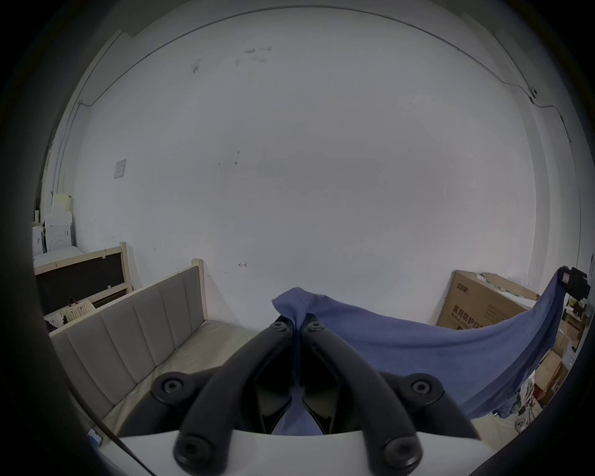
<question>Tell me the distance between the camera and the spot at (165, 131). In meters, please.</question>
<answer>0.862 metres</answer>
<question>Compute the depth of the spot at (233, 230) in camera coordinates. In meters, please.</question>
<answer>0.903 metres</answer>
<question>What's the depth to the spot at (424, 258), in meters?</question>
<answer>0.813 metres</answer>
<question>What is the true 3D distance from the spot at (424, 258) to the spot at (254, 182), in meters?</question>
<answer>1.009 metres</answer>
